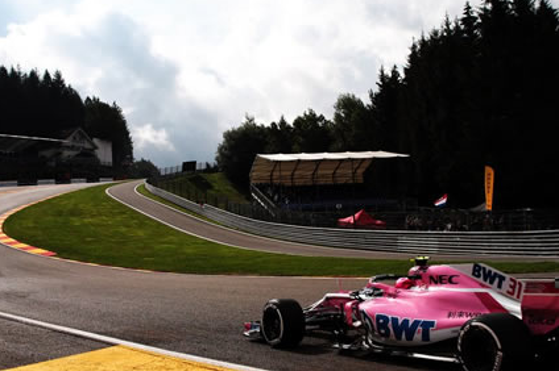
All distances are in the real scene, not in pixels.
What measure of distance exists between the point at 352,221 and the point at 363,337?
28.4 metres

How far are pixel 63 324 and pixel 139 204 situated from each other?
45938 millimetres

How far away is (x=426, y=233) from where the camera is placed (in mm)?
29659

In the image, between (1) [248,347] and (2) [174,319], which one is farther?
(2) [174,319]

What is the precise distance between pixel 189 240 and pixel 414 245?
1454cm

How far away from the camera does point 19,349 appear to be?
869 centimetres

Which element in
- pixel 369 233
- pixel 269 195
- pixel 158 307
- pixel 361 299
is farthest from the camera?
pixel 269 195

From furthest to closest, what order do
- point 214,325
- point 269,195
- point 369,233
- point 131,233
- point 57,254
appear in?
point 269,195
point 131,233
point 369,233
point 57,254
point 214,325

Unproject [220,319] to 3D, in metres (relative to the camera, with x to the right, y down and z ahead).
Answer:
(-0.96, 2.21, 10.39)

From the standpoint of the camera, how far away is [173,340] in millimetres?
8951

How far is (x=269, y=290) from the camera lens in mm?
14104

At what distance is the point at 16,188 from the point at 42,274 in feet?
177

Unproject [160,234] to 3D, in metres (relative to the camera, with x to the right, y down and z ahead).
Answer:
(-7.56, 3.16, 40.37)

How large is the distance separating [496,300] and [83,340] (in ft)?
19.3

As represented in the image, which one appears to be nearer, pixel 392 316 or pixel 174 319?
pixel 392 316

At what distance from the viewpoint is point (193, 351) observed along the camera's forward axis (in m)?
8.16

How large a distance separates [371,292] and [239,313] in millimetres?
3432

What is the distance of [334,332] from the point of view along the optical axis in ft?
28.7

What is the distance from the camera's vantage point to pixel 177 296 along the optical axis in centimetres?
1334

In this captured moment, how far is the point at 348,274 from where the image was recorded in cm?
1774

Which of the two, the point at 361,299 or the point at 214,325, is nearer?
the point at 361,299

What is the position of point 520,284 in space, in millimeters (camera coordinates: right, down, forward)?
(2592, 1074, 6580)

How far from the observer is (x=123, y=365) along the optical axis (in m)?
7.61
